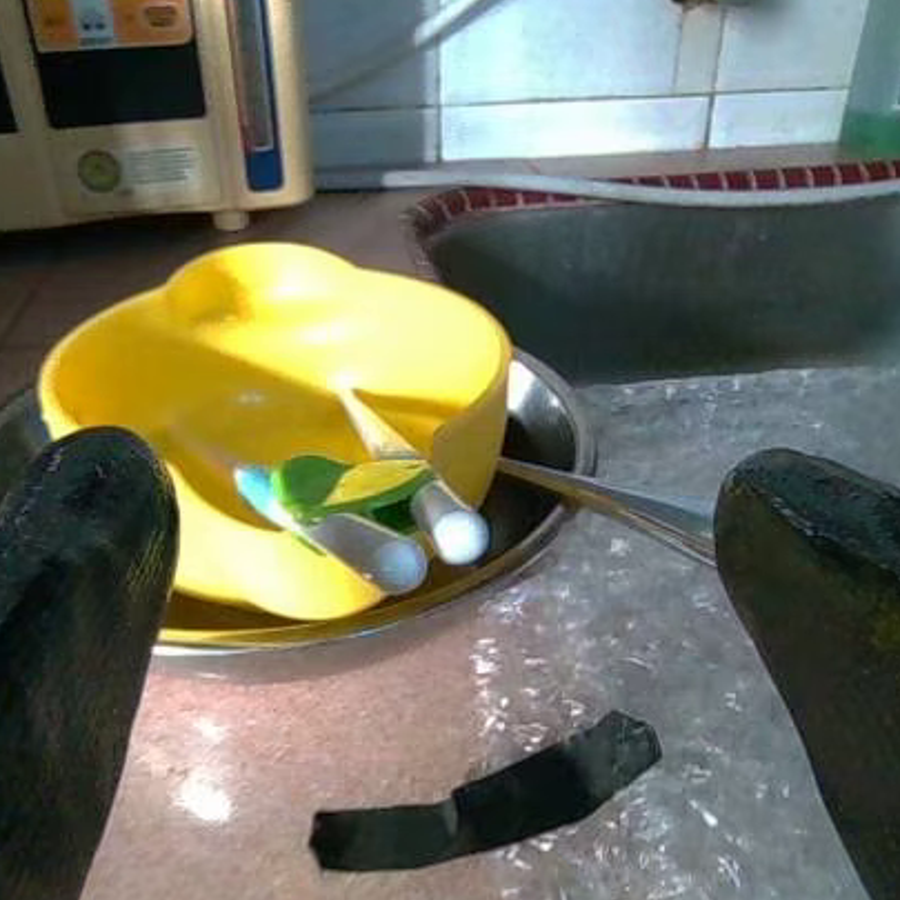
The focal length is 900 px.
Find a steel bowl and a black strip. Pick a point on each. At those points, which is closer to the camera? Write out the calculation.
Steel bowl: at (543, 407), depth ≈ 24.4 cm
Black strip: at (485, 796), depth ≈ 16.1 cm
Depths: 16.1 < 24.4
Closer to the camera: black strip
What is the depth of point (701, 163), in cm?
58.8
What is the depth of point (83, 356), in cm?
21.4
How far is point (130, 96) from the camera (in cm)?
39.7
